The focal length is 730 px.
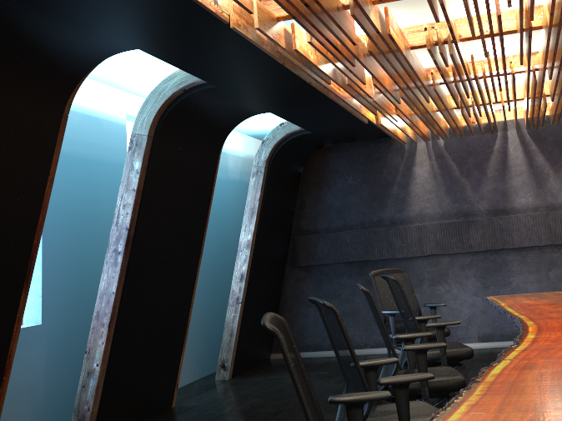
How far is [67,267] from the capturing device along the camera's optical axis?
7.56m

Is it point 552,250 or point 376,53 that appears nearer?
point 376,53

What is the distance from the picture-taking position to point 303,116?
338 inches

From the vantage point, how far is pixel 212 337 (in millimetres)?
10791

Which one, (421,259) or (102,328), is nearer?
(102,328)

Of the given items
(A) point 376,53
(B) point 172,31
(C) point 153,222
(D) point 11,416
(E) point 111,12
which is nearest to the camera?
(E) point 111,12

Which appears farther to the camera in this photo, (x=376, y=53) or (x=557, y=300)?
(x=557, y=300)

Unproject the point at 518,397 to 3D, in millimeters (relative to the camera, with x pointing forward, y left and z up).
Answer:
(3234, -986, -758)

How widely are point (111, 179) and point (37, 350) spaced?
2.11 m

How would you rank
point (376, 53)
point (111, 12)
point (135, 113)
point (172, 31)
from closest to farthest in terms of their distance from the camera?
point (111, 12)
point (172, 31)
point (376, 53)
point (135, 113)

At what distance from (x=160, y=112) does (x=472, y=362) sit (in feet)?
17.0

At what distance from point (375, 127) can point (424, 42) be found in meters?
3.84

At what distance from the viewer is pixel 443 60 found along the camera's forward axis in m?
5.94

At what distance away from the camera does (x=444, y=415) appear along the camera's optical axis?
304 centimetres

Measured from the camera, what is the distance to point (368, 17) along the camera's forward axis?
4613mm

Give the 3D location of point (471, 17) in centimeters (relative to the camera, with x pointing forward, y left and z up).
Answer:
(493, -133, 133)

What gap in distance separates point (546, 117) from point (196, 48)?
21.9 feet

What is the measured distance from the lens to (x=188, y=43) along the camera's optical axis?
5268 millimetres

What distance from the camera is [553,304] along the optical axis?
23.0 ft

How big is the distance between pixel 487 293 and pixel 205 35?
6.91 m

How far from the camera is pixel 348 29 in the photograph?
496cm

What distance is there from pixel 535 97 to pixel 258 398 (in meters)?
4.45

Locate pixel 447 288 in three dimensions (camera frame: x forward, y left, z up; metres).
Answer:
(10.78, -2.37, -1.09)
